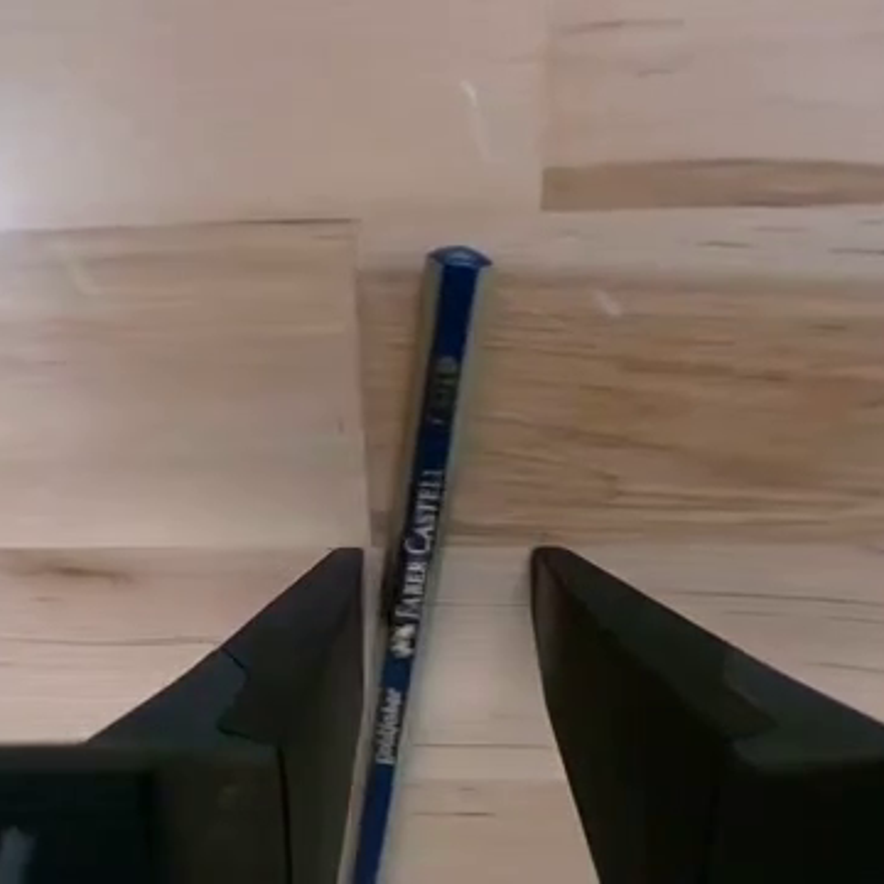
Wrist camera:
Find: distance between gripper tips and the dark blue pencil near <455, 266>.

4.3 centimetres

